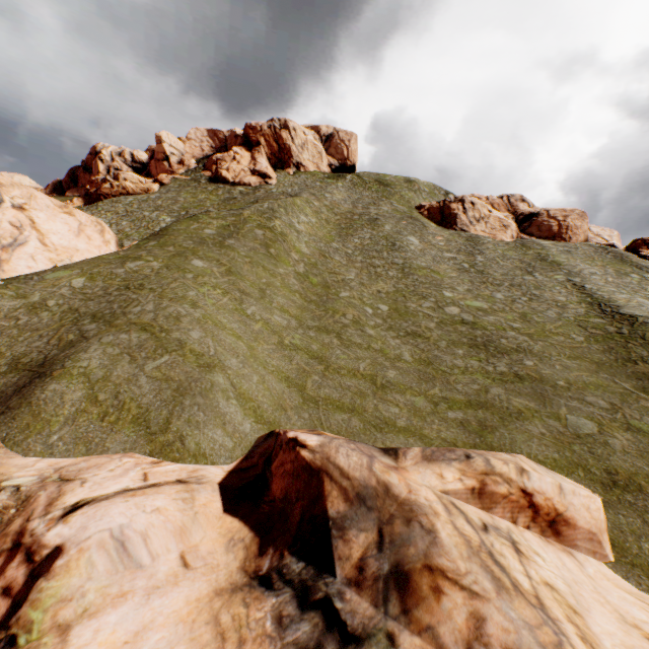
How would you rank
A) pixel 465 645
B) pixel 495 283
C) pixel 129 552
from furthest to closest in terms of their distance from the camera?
pixel 495 283, pixel 129 552, pixel 465 645

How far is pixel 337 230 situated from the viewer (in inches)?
1667

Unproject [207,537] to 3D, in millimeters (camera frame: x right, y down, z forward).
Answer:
(-3076, 5607, 8523)

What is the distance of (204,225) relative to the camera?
30.8 m

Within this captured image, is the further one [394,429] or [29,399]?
[394,429]

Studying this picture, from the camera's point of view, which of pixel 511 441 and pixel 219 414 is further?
pixel 511 441

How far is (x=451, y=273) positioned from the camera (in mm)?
34438

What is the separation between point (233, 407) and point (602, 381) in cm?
1959

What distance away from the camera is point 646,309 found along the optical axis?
81.1ft

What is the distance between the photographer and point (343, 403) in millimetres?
15930

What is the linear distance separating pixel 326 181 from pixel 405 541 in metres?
67.4

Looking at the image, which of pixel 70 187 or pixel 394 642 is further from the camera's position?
pixel 70 187

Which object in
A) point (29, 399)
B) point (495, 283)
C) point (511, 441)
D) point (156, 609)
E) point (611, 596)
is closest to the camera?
point (156, 609)

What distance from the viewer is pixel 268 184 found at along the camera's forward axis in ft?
203

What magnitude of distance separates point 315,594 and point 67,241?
2809 centimetres

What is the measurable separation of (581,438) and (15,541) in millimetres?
19517

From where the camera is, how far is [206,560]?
26.1 ft

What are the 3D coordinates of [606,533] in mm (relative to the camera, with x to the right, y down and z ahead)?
(9084, 6735, 10438)

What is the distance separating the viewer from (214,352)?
15.1 m

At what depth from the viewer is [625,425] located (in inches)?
583

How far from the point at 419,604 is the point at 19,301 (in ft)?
72.9

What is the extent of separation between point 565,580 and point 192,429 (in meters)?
11.6

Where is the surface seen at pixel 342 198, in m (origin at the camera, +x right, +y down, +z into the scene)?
(3.17, -22.57, 58.00)
